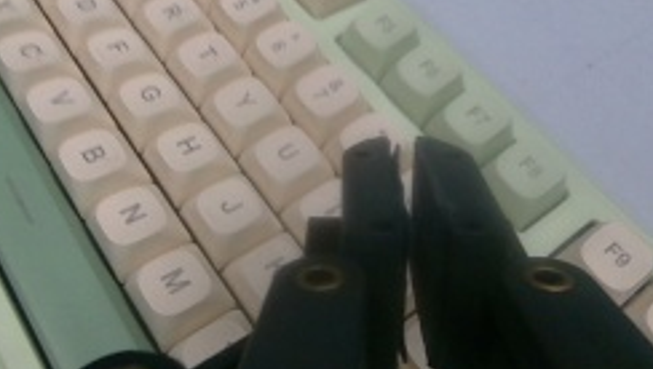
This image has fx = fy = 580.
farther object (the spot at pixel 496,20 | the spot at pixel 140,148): spot at pixel 496,20
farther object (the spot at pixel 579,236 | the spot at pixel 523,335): spot at pixel 579,236
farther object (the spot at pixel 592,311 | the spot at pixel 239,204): spot at pixel 239,204
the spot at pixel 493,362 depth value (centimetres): 7.4
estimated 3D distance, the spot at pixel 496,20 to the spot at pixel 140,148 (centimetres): 15.3
